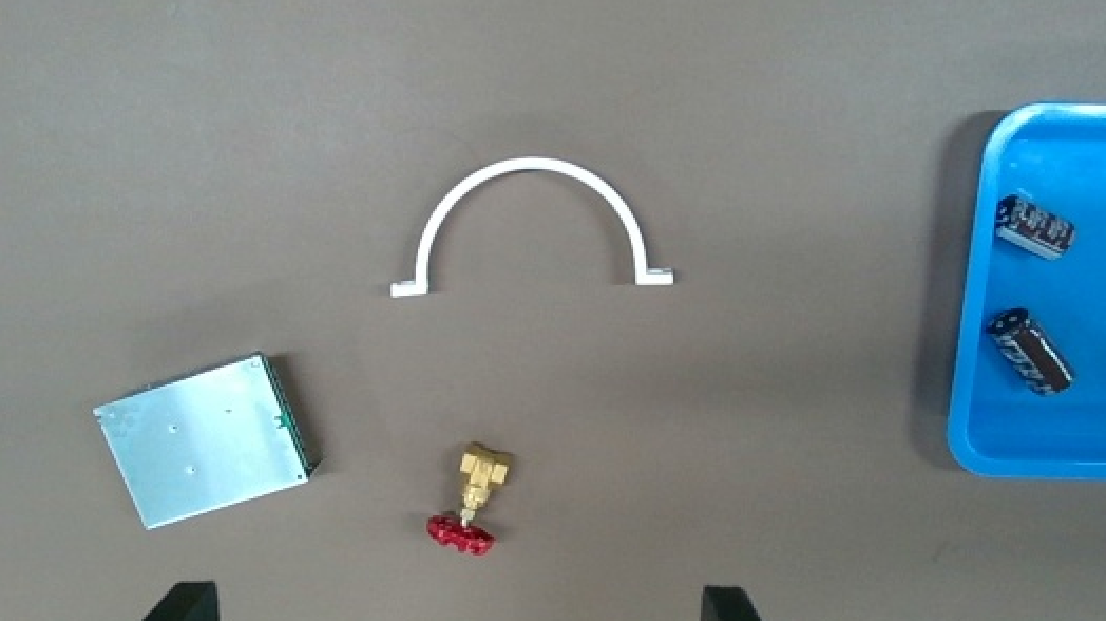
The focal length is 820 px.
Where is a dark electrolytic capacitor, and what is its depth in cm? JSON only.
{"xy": [1018, 334], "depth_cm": 57.2}
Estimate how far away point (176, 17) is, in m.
0.567
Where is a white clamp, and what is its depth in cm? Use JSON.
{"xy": [646, 275], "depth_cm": 57.2}
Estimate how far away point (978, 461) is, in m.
0.586
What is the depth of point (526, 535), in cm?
63.7
